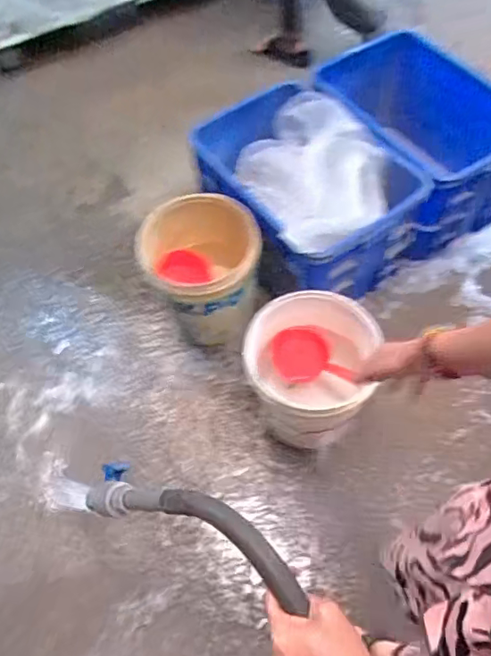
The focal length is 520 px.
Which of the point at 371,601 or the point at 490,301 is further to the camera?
the point at 490,301

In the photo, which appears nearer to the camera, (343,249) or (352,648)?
(352,648)

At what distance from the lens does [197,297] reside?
128.2 centimetres

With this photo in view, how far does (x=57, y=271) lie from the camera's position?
5.397 ft

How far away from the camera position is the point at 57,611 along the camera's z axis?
1221 mm

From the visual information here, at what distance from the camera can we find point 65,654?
3.858ft

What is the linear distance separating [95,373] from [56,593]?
22.79 inches

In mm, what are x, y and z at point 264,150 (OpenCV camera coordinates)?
(56, -522, 1521)

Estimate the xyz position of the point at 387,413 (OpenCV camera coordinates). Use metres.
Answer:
(0.376, 0.225, 1.365)

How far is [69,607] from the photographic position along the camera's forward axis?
1.223m

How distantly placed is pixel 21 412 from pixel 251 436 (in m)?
0.662

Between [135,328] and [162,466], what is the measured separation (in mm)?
442

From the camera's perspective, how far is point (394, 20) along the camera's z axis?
2.468 meters

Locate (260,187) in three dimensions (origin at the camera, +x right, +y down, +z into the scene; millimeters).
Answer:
(41, -391, 1438)

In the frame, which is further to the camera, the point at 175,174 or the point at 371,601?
the point at 175,174

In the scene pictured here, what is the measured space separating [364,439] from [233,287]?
1.719 feet

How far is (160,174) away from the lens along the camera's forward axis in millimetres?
1718

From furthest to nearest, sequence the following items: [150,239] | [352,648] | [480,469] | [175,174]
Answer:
[175,174]
[150,239]
[480,469]
[352,648]

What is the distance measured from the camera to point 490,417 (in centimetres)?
136.1

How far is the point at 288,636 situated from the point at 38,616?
1057mm

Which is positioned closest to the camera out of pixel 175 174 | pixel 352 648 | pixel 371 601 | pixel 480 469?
pixel 352 648

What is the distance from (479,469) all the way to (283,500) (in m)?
0.509

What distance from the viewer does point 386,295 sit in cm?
157.0
